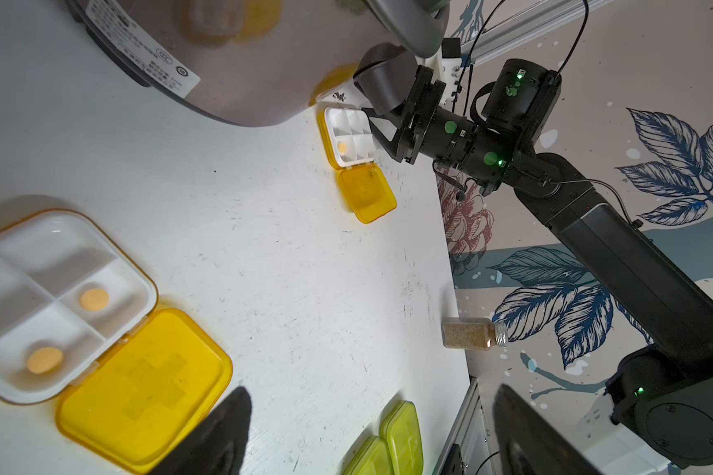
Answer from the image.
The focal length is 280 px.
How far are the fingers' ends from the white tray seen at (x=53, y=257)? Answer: around 6.5 in
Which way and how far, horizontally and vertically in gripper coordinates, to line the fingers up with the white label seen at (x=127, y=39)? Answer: left by 4.9 in, up by 4.3 in
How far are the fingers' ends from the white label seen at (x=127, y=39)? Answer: around 7.8 in
